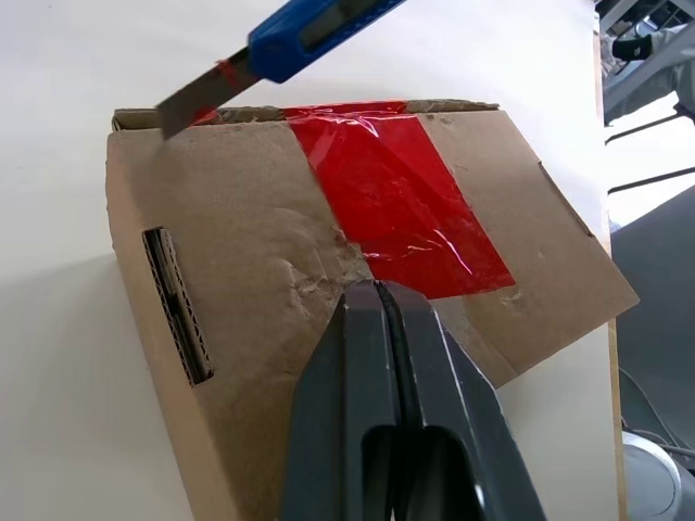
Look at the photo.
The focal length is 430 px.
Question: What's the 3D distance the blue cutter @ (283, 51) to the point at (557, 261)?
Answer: 11.0 cm

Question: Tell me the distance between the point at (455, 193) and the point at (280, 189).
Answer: 6.1 cm

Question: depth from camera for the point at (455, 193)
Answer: 14.5 cm

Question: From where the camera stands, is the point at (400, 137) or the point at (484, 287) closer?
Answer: the point at (484, 287)

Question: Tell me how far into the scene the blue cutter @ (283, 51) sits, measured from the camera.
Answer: 11.0 cm

